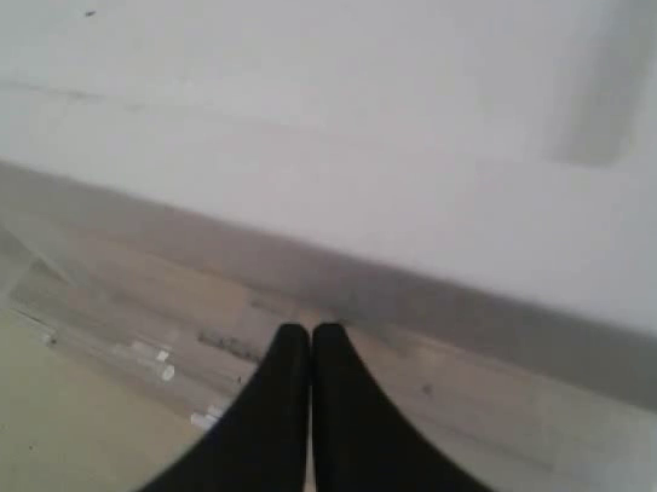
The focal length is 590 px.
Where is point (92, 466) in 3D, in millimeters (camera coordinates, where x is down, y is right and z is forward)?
(123, -132, 344)

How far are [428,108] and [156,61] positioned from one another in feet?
0.206

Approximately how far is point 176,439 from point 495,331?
0.984ft

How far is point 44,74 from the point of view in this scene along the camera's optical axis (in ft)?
0.433

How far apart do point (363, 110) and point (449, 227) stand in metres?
0.031

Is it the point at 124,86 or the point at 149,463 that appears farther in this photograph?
the point at 149,463

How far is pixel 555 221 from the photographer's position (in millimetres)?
69

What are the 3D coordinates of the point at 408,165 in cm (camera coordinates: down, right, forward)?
(-1.1, 1.1, 8.1)

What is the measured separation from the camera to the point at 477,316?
7.2cm

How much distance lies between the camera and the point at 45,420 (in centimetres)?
37.2

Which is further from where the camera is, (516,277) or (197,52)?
(197,52)

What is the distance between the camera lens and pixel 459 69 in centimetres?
9.3

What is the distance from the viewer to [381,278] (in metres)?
0.076

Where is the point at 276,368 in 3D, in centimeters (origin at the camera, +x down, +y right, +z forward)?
(1.9, -0.8, 9.7)

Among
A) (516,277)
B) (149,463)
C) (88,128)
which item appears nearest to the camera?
(516,277)

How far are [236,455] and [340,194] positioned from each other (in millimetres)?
35

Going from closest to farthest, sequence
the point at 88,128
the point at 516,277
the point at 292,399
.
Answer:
the point at 516,277, the point at 292,399, the point at 88,128

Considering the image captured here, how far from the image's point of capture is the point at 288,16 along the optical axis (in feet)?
0.385

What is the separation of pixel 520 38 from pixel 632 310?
5.1 cm

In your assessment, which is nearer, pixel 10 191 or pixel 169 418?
pixel 10 191

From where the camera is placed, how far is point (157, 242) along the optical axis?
0.349 feet

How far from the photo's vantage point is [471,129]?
0.083m
